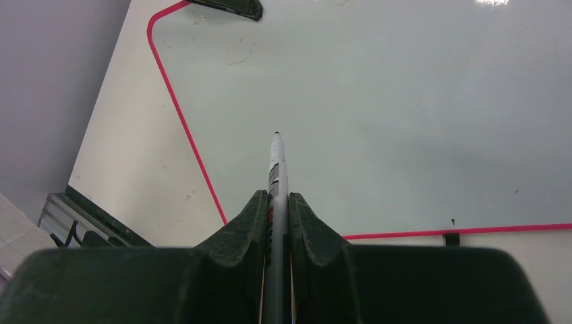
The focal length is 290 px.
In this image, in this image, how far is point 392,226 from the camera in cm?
35.0

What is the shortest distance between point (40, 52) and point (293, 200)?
2.438 ft

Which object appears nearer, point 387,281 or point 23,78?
point 387,281

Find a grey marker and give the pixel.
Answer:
(276, 163)

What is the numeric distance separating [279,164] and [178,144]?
42.7cm

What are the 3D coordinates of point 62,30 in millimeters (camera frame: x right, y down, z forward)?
(-477, -282, 622)

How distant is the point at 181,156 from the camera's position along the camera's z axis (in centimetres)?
52.8

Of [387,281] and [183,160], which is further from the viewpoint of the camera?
[183,160]

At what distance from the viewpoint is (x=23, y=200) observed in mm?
659

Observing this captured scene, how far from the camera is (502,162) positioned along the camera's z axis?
30.7 cm

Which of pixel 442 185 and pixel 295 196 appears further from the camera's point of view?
pixel 442 185

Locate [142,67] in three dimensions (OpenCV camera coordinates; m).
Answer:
(-0.300, -0.200, 0.617)

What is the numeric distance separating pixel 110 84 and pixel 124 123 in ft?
0.391

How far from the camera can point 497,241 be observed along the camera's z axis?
30.5 cm

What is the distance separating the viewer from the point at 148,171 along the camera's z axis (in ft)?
1.845

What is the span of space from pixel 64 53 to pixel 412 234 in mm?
772

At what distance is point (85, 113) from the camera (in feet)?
2.327

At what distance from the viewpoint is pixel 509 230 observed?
0.989ft
